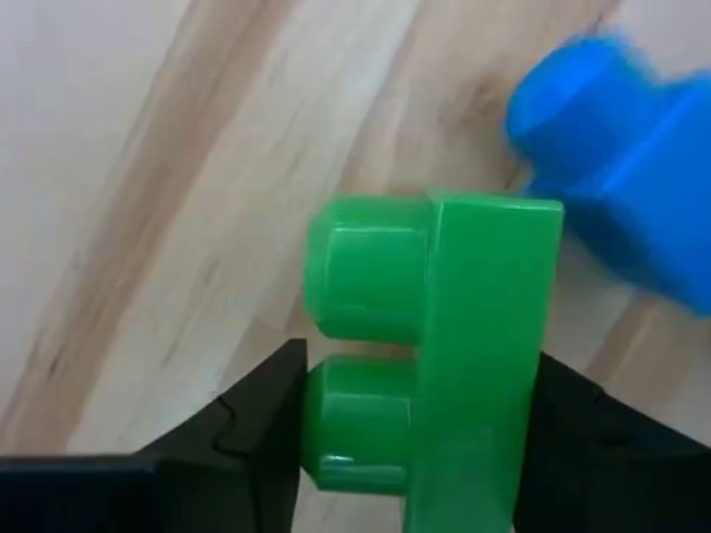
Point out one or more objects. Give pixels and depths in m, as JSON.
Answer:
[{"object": "small green block", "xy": [437, 348], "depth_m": 0.077}]

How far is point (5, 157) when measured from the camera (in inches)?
4.13

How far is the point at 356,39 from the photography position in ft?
0.36

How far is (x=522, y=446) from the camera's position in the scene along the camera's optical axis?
79 mm

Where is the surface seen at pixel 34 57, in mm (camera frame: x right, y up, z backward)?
(-70, 45, -102)

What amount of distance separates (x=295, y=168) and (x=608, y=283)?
0.284ft

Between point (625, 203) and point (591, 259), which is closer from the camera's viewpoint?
point (625, 203)

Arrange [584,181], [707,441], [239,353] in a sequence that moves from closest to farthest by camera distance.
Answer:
[584,181] < [239,353] < [707,441]

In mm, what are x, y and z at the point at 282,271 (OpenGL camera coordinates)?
(-18, -1, -117)

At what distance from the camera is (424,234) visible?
7.9 cm

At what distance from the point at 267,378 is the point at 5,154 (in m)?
0.08

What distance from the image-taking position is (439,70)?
0.11m

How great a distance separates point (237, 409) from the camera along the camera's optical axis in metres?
0.07

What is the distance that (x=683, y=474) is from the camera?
1.82 inches

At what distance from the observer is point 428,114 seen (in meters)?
0.11

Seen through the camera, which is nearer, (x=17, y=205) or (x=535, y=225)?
(x=535, y=225)

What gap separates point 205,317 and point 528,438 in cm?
7.7

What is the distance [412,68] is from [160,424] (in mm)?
107
